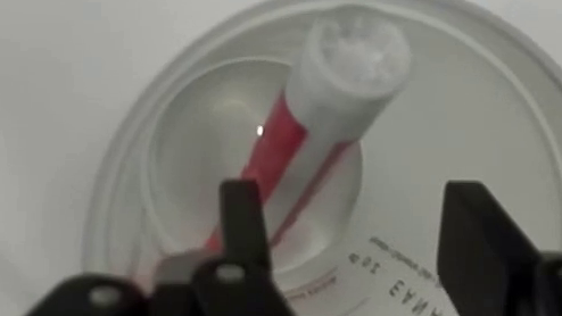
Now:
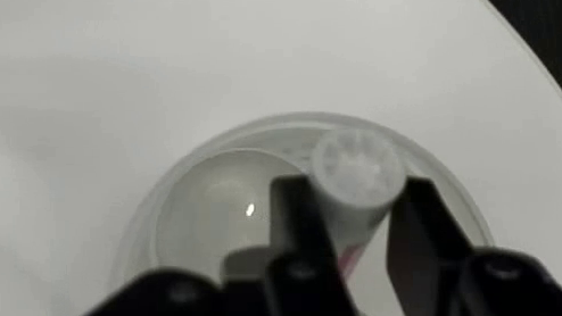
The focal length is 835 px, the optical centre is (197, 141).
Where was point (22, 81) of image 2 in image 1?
out of view
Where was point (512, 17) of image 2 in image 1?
out of view
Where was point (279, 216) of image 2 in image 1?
moved
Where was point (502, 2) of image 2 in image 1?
out of view
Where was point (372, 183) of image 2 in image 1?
moved
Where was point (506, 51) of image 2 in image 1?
out of view
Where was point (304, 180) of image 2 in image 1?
moved
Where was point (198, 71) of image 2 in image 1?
out of view
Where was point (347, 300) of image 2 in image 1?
on the gripper
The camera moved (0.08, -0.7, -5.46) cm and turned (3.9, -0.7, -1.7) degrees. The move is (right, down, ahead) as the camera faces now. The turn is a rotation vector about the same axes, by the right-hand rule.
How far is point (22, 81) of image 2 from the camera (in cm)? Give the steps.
Same point in image 1: out of view, so can't triangulate
Estimated depth ≈ 29.0 cm
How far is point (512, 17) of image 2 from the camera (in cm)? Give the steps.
Same point in image 1: out of view, so can't triangulate
Estimated depth ≈ 106.2 cm
